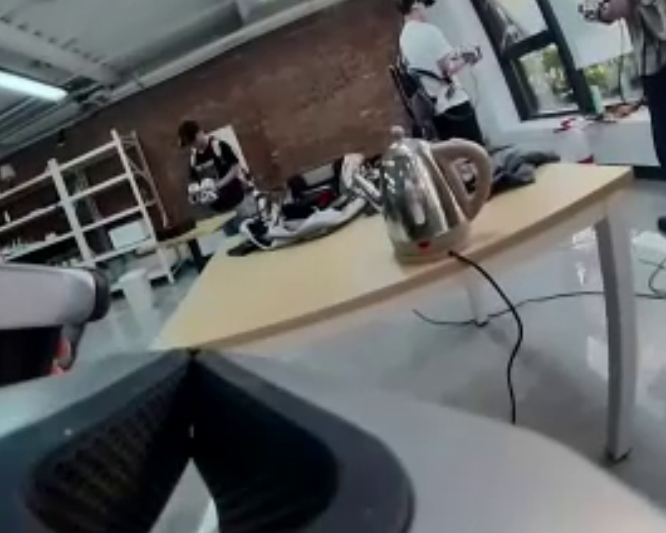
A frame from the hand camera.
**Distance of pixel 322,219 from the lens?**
3.6 feet

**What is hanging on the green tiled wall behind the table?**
The wall is brick, not green tile.

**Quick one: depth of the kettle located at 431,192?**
2.3 feet

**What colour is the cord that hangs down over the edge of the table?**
The cord is black.

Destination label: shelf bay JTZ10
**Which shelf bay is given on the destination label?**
Shelf bay JTZ10

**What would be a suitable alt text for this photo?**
A gripper faces a table in a workshop-like room, with a kettle on the table and people standing in the background.

